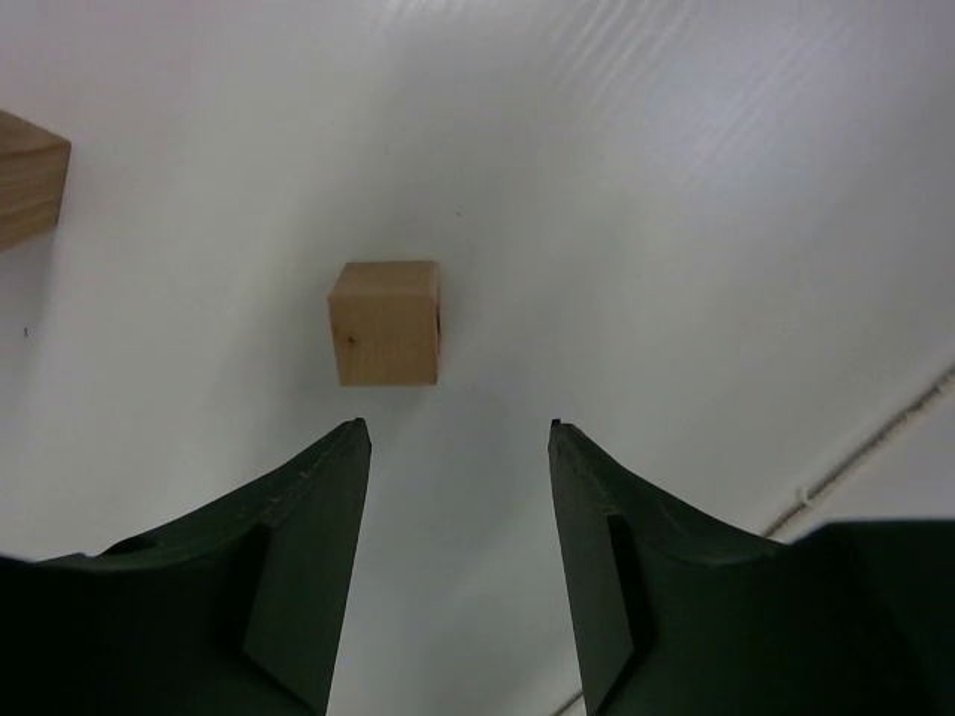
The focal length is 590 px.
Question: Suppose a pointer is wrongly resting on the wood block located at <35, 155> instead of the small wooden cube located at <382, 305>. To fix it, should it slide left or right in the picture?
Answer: right

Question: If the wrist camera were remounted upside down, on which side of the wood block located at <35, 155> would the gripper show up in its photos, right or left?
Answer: left

